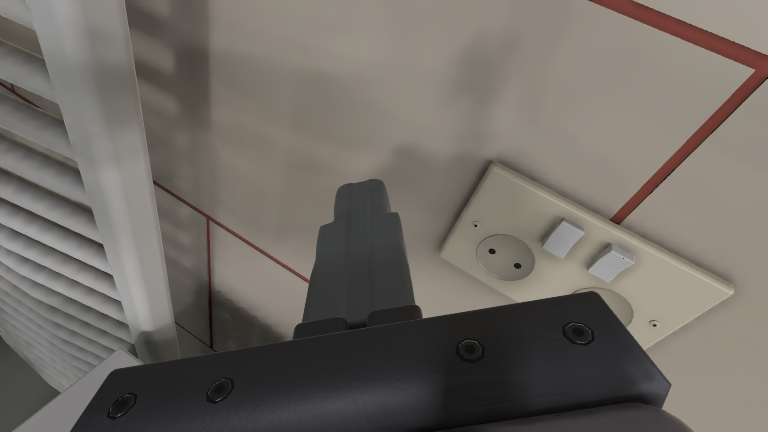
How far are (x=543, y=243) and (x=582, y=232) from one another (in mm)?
22

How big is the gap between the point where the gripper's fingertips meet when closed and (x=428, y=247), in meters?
0.135

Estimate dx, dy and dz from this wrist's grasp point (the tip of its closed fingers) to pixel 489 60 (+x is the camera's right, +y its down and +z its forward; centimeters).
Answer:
(6.5, -8.2, 4.0)

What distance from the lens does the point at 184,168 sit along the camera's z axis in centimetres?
36.9

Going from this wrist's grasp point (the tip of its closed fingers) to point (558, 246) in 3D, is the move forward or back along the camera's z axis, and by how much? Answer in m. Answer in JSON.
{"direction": "forward", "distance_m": 0.060}

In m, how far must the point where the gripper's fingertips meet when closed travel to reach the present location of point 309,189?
0.162

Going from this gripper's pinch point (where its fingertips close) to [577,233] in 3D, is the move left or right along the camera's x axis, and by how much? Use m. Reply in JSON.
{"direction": "right", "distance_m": 0.119}

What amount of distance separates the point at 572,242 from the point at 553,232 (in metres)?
0.012

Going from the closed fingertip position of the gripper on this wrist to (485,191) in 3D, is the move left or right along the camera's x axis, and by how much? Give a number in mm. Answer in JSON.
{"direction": "right", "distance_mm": 71}

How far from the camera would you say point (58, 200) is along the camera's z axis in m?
0.302

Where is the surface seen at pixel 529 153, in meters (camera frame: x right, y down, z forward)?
(0.086, -0.037, 0.209)

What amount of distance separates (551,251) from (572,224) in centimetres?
2.1

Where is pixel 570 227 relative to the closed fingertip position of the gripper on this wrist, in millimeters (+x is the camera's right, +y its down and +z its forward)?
(115, 9, 52)

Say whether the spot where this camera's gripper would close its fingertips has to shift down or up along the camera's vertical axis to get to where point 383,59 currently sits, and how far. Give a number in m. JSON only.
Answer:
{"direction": "up", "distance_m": 0.094}

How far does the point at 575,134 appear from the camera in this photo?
193 millimetres

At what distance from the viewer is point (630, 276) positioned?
210 millimetres

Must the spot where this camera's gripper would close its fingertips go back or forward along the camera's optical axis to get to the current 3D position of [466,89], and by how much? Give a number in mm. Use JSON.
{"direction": "forward", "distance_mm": 53}

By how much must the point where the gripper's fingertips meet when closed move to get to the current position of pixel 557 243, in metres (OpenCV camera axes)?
(0.111, 0.019, 0.060)

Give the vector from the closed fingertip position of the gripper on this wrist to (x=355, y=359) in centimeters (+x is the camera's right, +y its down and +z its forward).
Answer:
(0.3, 2.8, -9.2)

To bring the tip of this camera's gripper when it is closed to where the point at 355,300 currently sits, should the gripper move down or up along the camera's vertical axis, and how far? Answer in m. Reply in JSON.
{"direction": "down", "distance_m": 0.024}
